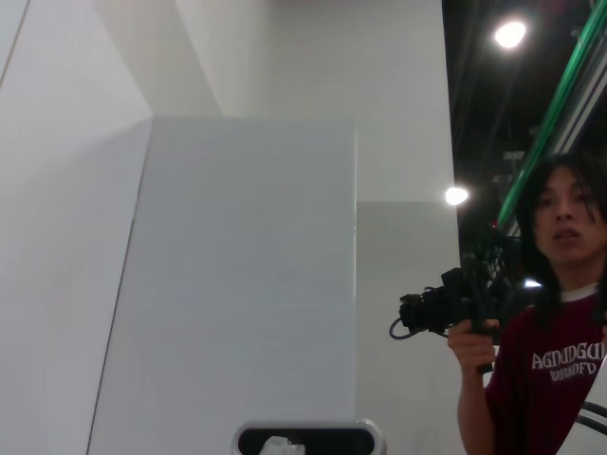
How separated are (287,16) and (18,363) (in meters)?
2.100

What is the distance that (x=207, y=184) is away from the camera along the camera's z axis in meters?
1.036

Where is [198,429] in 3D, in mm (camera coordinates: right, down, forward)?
(-145, 295, 858)

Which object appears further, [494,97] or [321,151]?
[494,97]

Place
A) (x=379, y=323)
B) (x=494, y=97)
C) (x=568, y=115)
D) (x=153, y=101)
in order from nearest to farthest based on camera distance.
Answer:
(x=153, y=101)
(x=379, y=323)
(x=568, y=115)
(x=494, y=97)

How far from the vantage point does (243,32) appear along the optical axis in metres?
1.988

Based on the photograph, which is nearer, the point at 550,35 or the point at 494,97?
the point at 550,35

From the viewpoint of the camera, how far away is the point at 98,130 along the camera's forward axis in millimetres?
892

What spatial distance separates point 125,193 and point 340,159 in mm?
378

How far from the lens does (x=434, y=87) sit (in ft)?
7.377

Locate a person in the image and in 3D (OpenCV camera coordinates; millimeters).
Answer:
(555, 352), at (476, 225, 1075)

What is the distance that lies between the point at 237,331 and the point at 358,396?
97.3 centimetres

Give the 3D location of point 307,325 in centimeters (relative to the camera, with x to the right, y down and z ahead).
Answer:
(1.7, 15.1, 91.2)

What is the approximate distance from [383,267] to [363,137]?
1.742 ft

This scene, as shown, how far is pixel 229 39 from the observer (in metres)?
1.820

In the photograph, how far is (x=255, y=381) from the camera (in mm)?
880

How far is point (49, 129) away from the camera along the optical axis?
2.499ft

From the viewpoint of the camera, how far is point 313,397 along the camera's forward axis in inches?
33.99
